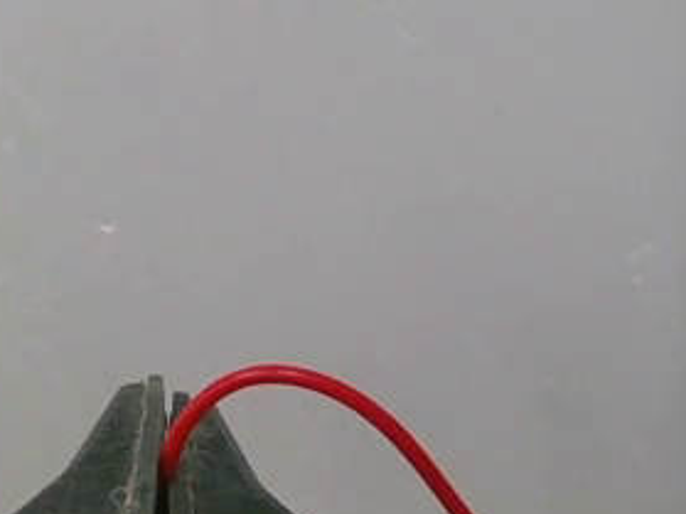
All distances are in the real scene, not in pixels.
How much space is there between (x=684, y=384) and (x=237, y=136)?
0.168m

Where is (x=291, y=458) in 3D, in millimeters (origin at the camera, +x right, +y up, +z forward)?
(-21, -77, 406)

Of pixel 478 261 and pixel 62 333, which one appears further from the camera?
pixel 62 333

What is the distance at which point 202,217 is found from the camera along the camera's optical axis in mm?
360

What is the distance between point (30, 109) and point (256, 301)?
0.334ft

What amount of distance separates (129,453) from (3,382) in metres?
0.317

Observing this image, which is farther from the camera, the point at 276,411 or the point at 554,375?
the point at 276,411

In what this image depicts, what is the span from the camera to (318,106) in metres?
0.335

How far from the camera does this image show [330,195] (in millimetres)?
349

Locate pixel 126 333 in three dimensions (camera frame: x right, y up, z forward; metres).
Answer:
(-0.081, -0.028, 0.387)

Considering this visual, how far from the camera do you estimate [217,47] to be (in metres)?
0.331

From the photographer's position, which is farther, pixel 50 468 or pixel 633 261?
pixel 50 468

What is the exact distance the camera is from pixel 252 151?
0.345 metres

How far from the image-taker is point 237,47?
0.330 metres

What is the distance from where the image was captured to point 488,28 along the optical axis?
0.318m

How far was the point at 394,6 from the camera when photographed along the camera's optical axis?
0.318 meters

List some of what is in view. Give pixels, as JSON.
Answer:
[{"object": "separate thin red cable", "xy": [355, 399]}]

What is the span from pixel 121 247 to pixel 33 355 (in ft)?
0.217
